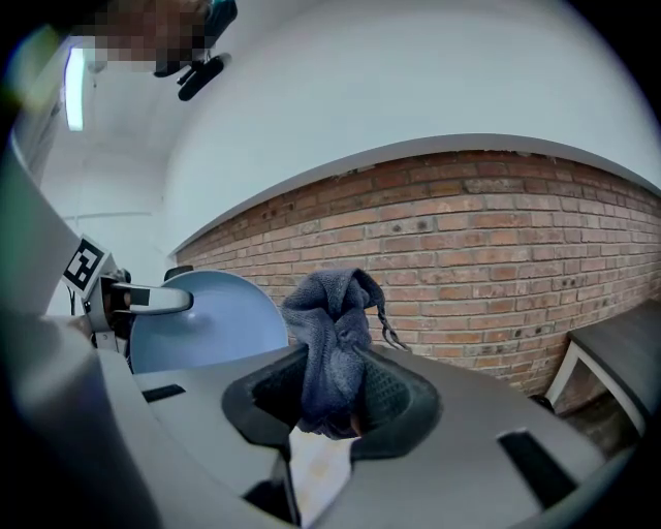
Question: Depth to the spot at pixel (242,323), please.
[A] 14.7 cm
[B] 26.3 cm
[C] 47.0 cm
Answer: B

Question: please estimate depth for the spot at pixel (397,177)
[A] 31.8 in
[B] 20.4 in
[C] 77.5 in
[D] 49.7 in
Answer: B

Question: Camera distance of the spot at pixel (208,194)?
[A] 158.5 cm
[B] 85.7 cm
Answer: B

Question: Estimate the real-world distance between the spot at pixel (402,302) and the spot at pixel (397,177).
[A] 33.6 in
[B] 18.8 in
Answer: B

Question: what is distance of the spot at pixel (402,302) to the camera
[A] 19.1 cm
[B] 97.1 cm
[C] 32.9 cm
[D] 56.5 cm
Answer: D

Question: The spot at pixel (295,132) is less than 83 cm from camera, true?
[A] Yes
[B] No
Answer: A

